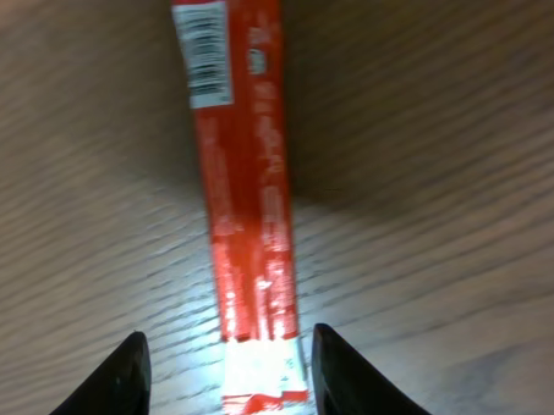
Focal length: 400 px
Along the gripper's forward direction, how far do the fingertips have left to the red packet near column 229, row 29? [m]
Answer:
0.058
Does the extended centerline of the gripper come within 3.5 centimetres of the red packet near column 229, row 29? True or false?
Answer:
False
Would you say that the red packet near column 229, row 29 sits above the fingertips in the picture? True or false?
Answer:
True
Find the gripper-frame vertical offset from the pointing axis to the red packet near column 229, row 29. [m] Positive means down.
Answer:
-0.073
